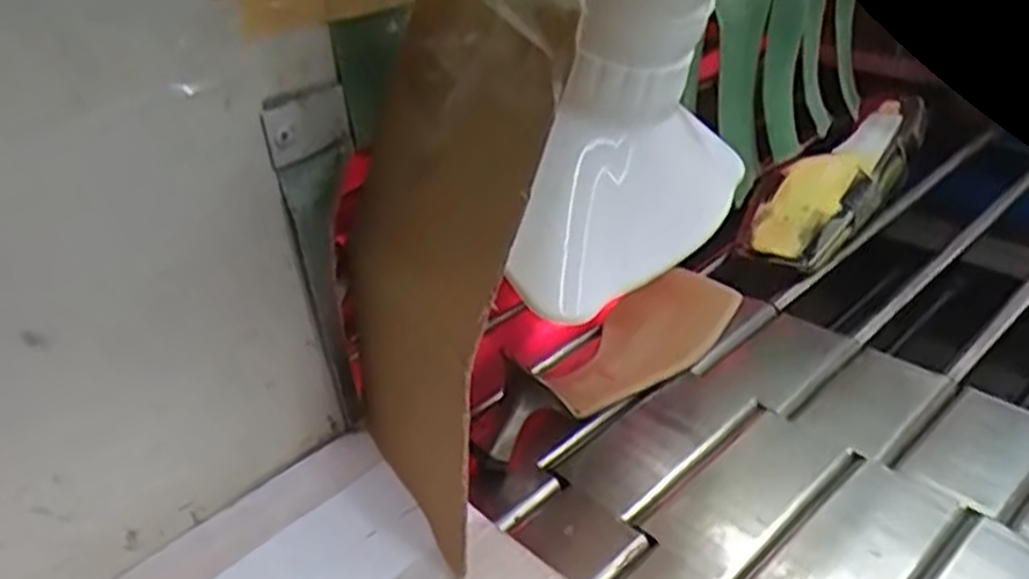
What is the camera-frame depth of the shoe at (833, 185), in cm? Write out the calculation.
Opposite edges: (758, 258), (920, 97)
Physical size across the view: about 18.4 cm
Size in pixels = sqrt((920 - 758)^2 + (258 - 97)^2) = 228 px
Focal length: about 870 px
Depth = focal length * physical size / size in pixels = 870 * 18.4 / 228 = 70.2 cm
